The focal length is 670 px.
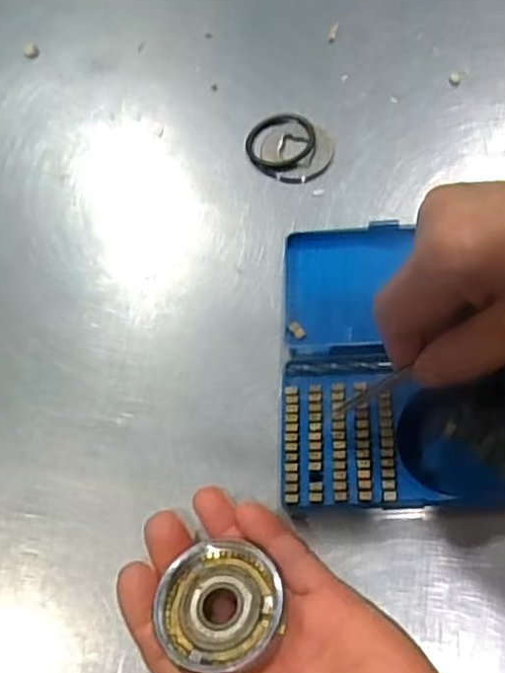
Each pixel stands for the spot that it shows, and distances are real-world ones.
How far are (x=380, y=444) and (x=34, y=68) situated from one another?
0.343 metres

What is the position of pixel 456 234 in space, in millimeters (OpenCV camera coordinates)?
(70, -35, 221)

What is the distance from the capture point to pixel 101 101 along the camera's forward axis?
0.438m

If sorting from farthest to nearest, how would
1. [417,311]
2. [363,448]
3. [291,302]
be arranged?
[291,302]
[363,448]
[417,311]

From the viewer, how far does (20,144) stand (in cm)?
43.5

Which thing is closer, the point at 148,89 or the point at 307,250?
the point at 307,250

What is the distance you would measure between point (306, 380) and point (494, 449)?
0.091 metres

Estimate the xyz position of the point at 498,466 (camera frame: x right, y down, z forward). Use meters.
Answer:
(0.111, 0.058, 0.292)

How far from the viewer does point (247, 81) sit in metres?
0.417

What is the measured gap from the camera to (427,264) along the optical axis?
0.741 ft

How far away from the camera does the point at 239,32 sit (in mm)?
442

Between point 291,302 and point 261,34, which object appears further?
point 261,34

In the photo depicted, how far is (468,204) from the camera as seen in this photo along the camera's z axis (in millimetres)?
226

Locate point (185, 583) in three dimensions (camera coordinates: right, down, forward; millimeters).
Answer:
(-24, 96, 273)

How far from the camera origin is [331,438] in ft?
0.964

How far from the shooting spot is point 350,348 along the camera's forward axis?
316mm

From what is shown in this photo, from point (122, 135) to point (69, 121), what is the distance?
1.65 inches

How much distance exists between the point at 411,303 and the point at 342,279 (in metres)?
0.105

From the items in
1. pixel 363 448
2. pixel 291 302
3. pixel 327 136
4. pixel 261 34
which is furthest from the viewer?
pixel 261 34

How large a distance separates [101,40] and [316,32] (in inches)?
5.72

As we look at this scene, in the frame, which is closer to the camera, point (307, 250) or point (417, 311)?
point (417, 311)

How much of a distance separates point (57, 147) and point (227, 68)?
4.56 inches

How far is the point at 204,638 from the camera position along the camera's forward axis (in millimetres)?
260
